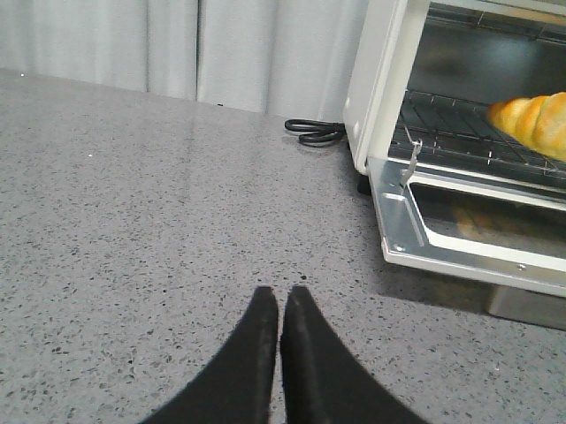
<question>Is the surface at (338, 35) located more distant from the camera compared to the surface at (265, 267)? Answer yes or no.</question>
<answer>Yes.</answer>
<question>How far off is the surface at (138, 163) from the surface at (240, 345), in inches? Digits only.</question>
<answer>13.9</answer>
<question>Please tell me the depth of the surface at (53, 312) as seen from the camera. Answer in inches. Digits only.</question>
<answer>8.7</answer>
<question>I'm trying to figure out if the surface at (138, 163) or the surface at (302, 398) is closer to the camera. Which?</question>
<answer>surface at (302, 398)</answer>
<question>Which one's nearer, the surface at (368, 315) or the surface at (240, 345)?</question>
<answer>surface at (240, 345)</answer>
